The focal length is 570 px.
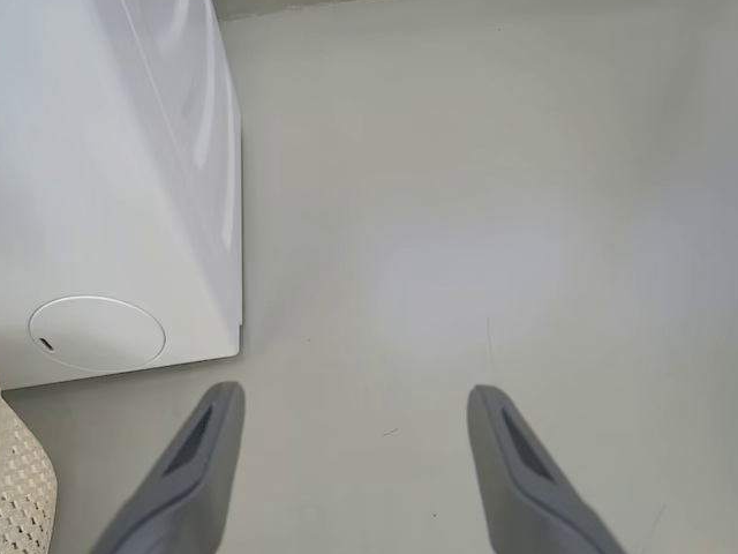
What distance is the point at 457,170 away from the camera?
687 millimetres

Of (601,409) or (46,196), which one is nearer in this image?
(46,196)

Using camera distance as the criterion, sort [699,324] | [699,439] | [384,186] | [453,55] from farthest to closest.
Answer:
1. [453,55]
2. [384,186]
3. [699,324]
4. [699,439]

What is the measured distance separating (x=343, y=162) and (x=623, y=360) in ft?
1.289

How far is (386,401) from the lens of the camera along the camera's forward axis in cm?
49.8

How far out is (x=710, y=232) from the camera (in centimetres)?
59.5

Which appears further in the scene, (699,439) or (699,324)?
(699,324)

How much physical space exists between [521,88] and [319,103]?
0.273m

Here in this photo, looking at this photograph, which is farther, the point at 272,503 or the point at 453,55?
the point at 453,55

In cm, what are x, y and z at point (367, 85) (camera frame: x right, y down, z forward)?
(-0.3, -27.0, 81.5)

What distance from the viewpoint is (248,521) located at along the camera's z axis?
43.7 cm

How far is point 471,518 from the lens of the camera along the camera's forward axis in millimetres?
428

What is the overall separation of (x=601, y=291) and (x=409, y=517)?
28.7 centimetres

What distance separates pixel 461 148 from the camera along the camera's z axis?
2.335ft

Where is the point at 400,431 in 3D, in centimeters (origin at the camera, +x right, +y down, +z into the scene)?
(2.7, 13.1, 47.8)

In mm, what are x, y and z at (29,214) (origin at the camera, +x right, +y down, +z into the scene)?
(-223, -42, 360)

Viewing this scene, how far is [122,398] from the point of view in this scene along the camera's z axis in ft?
1.696

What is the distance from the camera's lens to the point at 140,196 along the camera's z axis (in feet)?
1.192

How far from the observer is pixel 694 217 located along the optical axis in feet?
2.000

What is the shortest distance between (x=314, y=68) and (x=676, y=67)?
499 millimetres

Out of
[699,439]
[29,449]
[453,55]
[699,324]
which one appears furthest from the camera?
[453,55]

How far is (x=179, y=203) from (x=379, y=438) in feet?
0.822

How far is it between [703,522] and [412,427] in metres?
0.225
